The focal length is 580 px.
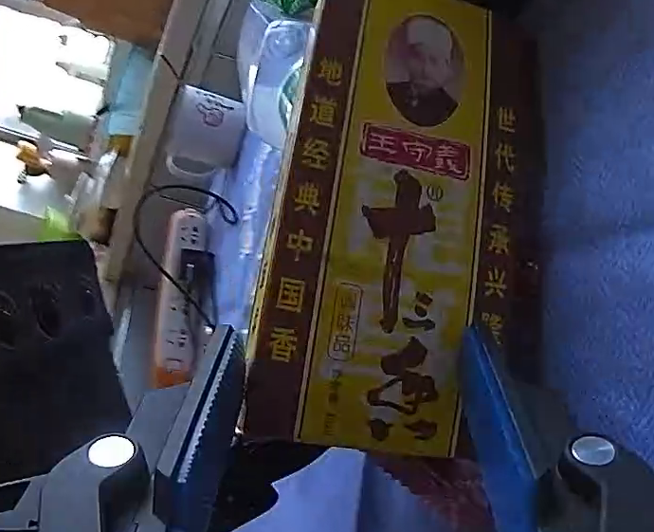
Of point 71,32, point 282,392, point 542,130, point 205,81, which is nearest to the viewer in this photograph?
point 282,392

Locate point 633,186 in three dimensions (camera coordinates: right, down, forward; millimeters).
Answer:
(68, -16, 115)

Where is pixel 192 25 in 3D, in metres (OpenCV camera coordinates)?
(-0.207, -0.360, 0.814)

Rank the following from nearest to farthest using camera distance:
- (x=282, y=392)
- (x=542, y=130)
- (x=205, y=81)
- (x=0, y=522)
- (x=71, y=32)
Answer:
1. (x=0, y=522)
2. (x=282, y=392)
3. (x=542, y=130)
4. (x=205, y=81)
5. (x=71, y=32)

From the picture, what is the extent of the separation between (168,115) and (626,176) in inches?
37.28

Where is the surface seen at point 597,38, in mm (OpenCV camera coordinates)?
(70, -57, 130)

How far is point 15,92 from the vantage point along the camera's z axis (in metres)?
1.656

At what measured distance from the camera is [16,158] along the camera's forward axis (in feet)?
6.091

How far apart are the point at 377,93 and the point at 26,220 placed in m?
1.930

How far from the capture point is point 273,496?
0.133 meters

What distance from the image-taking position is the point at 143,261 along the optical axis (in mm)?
1358

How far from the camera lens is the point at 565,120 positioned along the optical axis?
0.462 ft

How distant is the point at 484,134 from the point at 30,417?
151mm

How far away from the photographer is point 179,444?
0.272 feet

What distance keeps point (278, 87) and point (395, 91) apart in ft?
0.372

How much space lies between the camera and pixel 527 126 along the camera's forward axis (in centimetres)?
13.8

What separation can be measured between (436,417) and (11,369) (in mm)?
123

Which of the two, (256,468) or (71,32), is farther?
(71,32)

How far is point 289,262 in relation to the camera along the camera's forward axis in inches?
4.80

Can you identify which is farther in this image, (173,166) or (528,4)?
(173,166)

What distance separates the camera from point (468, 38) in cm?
13.9

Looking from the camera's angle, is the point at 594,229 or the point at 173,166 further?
the point at 173,166

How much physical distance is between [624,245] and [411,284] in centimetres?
4.8
